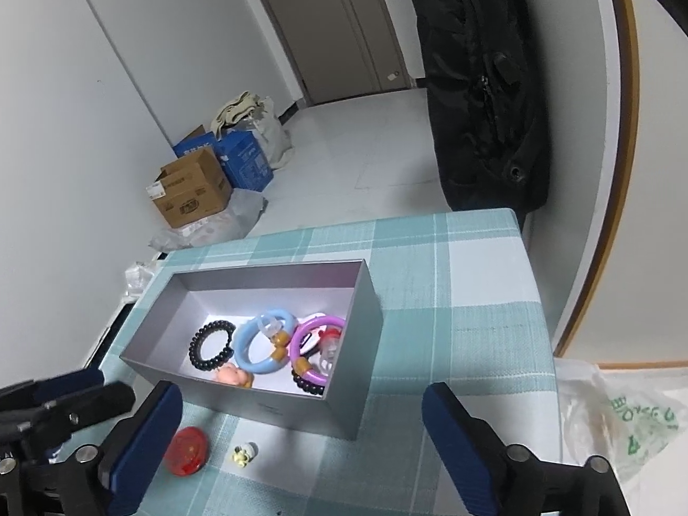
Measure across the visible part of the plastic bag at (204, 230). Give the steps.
Real size ≈ 46.2 cm
Edge pixels: (162, 251), (265, 200)
Size in pixels = sqrt((265 - 162)^2 + (251 - 200)^2) = 115 px
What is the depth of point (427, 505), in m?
0.141
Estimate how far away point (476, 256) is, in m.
0.244
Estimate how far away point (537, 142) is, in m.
0.288
